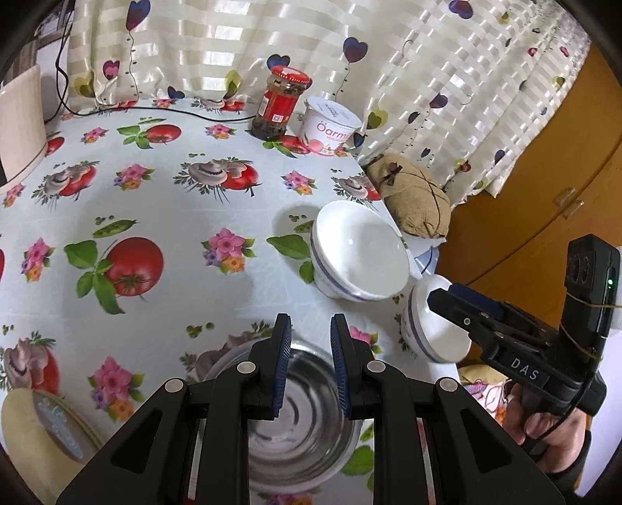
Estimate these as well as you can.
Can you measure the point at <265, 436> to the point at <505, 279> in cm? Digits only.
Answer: 96.2
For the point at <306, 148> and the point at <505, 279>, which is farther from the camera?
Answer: point at <505, 279>
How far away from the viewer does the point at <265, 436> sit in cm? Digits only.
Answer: 16.4
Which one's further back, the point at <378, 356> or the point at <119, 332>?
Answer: point at <378, 356>
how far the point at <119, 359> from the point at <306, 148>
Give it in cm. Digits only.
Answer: 44.3
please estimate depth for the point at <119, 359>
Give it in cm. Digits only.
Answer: 14.4
